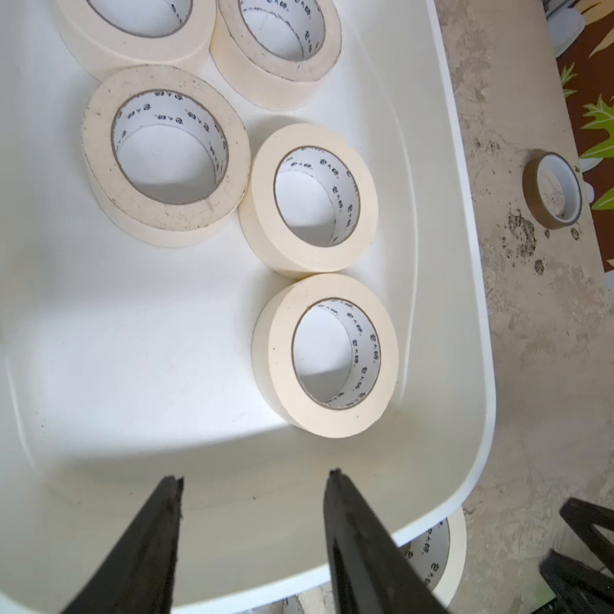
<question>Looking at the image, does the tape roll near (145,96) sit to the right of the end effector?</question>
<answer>nope</answer>
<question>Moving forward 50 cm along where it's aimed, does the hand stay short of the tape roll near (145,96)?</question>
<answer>nope</answer>
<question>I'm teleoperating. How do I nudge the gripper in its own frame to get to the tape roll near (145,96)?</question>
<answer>8.0 cm to the left / 9.9 cm up / 21.7 cm forward</answer>
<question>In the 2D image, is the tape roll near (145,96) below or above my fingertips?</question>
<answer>above</answer>
